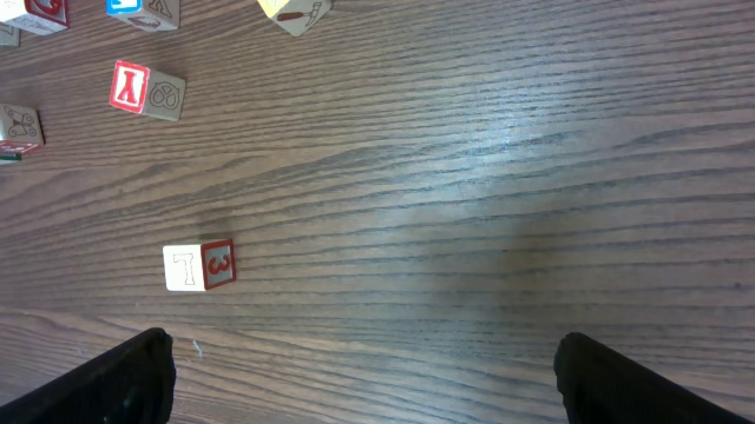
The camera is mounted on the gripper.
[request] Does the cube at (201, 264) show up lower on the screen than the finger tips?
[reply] No.
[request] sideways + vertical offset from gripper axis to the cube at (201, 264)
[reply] You'd move 10.7 cm to the left and 5.6 cm down.
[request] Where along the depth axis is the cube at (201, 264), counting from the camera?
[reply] Looks like 23.4 cm.
